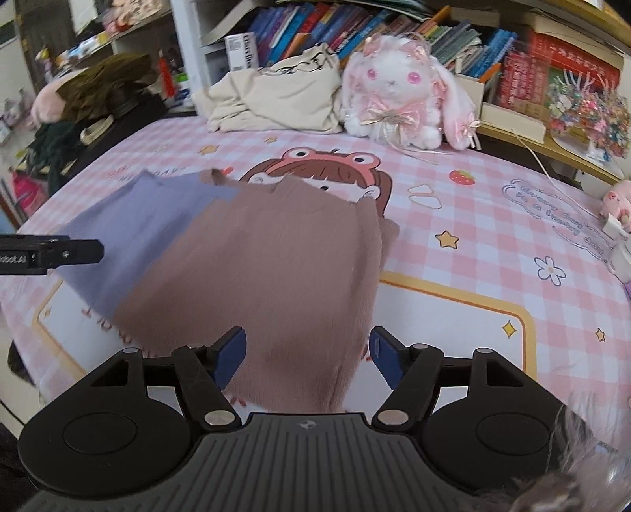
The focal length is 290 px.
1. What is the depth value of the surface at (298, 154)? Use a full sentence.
The surface at (298, 154) is at a depth of 0.417 meters.
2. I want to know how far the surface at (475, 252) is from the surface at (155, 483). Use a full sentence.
The straight-line distance between the surface at (475, 252) and the surface at (155, 483) is 0.303 meters.
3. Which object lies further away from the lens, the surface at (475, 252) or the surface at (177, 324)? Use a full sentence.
Seen from the camera, of the surface at (475, 252) and the surface at (177, 324) the further one is the surface at (475, 252).
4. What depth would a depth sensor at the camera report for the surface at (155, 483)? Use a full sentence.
The range from the camera to the surface at (155, 483) is 0.035 meters.
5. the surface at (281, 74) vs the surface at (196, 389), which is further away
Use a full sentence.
Comparing the surface at (196, 389) and the surface at (281, 74), the more distant object is the surface at (281, 74).
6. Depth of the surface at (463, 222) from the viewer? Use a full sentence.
The surface at (463, 222) lies at roughly 0.291 meters from the camera.
